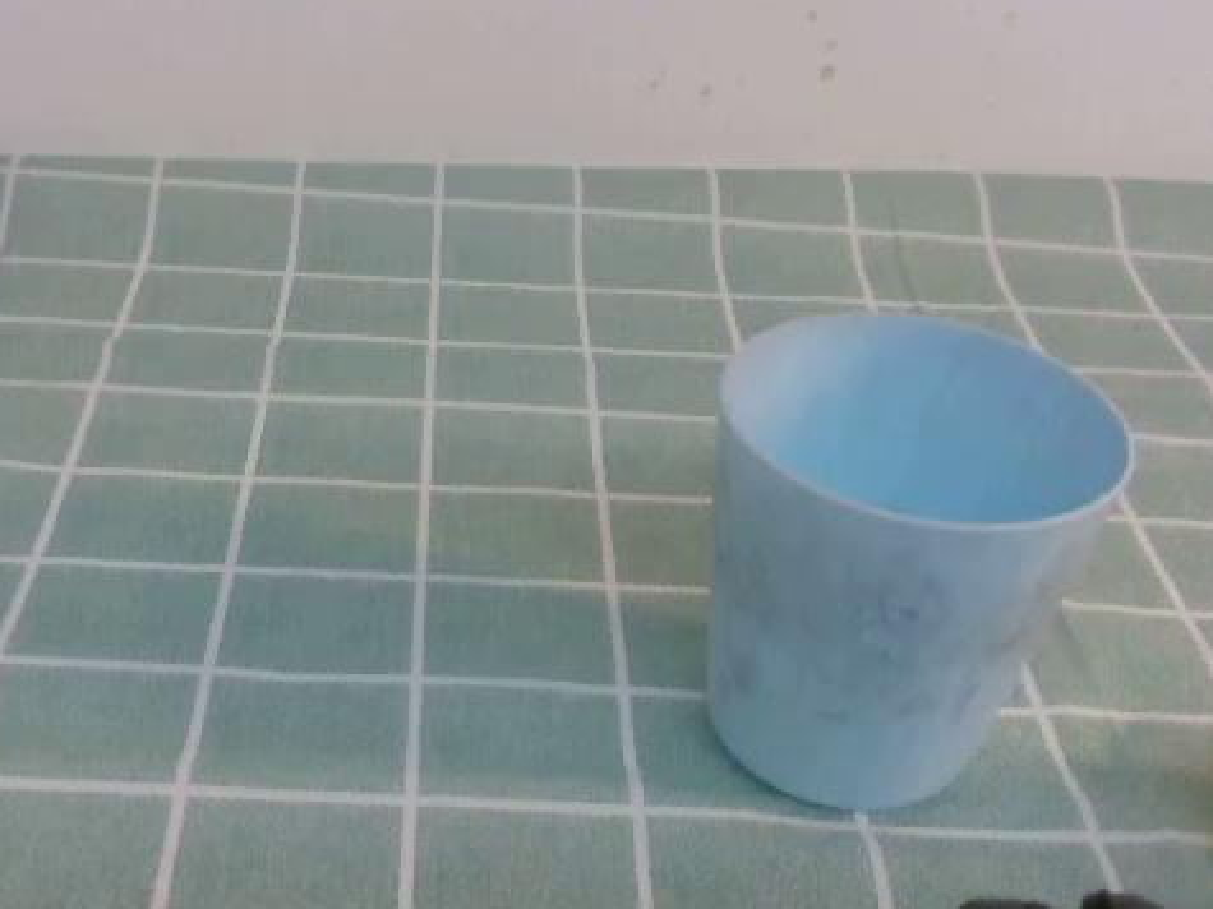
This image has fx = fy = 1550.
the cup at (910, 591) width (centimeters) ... 6.9
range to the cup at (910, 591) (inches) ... 11.7
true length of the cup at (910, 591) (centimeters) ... 10.6
